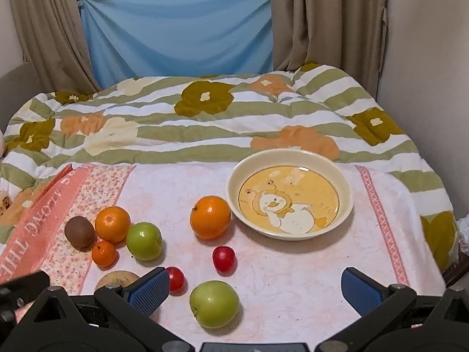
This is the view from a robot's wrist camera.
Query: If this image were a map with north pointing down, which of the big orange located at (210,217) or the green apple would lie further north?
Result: the green apple
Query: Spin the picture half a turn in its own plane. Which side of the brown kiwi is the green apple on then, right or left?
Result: left
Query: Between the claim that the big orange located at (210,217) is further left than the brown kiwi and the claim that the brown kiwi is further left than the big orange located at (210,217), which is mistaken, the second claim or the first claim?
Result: the first claim
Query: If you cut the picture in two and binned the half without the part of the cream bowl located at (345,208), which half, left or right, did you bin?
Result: left
